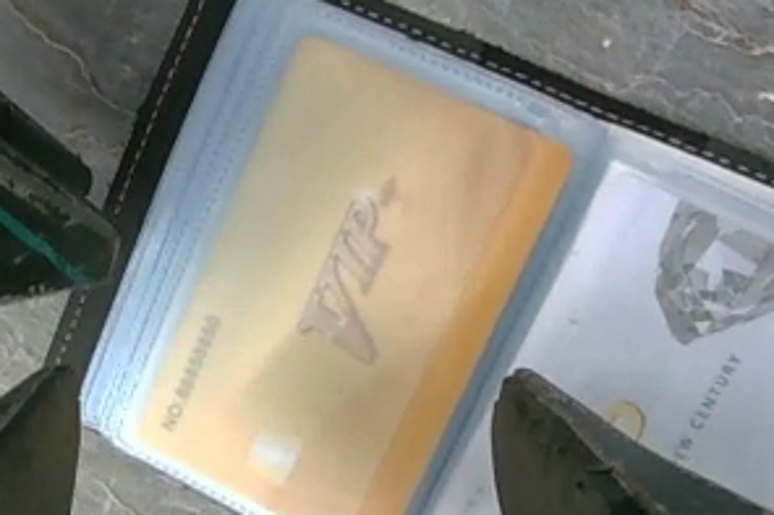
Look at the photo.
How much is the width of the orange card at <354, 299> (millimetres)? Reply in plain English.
Close to 55 mm.
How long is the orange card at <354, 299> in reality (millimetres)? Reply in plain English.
Around 86 mm, longest side.
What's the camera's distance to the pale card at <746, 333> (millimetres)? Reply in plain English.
173 mm, roughly.
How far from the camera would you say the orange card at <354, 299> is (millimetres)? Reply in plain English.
Somewhere near 191 mm.
